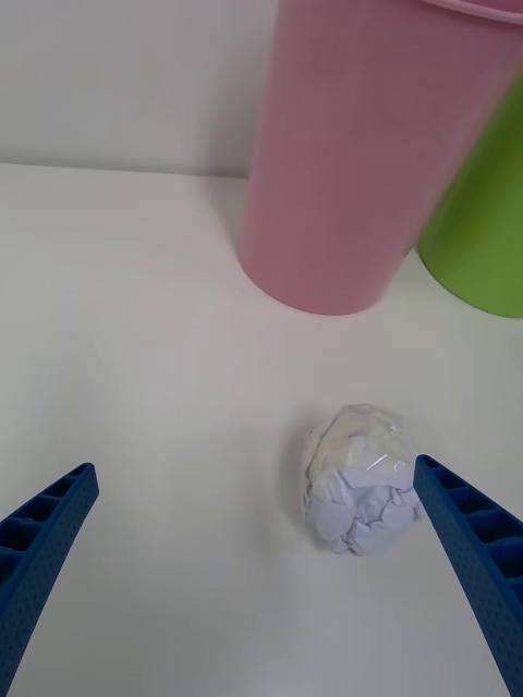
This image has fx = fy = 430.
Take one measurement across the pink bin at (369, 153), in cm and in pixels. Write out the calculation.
Real span ≈ 14.2 cm
Edges: (258, 129), (461, 164)
Apparent span = √((461 − 258)² + (164 − 129)²) = 206 px
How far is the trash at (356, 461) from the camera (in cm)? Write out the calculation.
Real span ≈ 7.8 cm
Edges: (353, 406), (363, 553)
Apparent span = √((363 − 353)² + (553 − 406)²) = 147 px
Depth = focal length × real span / apparent span = 430 × 7.8 / 147 = 22.8 cm
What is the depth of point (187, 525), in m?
0.244
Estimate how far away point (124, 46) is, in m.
0.379
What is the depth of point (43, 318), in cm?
32.2
